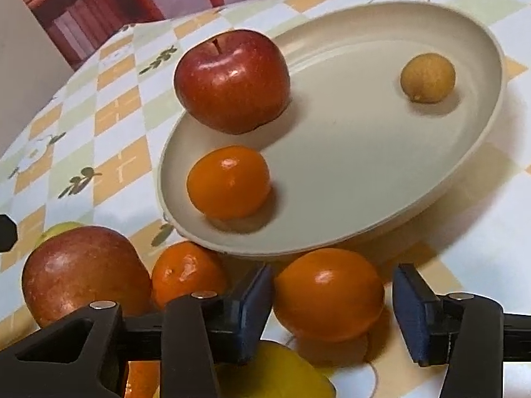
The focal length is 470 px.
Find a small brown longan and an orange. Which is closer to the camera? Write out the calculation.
Small brown longan: at (428, 77), depth ≈ 23.2 cm
Orange: at (330, 295), depth ≈ 13.5 cm
Compare the depths: 13.5 < 23.2
Closer: orange
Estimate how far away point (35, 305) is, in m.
0.167
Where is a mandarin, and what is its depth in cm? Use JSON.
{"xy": [184, 269], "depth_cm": 19.4}
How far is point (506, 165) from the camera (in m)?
0.202
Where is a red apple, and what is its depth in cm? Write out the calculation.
Location: (233, 80)
Edges: (183, 105), (284, 59)
Size in the image = √((284 − 183)² + (105 − 59)²) = 111 px
True size ≈ 6.5 cm
Distance from the camera = focal length × true size ÷ size in the image = 470 × 6.5 ÷ 111 = 27.5 cm
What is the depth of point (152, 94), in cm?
40.8
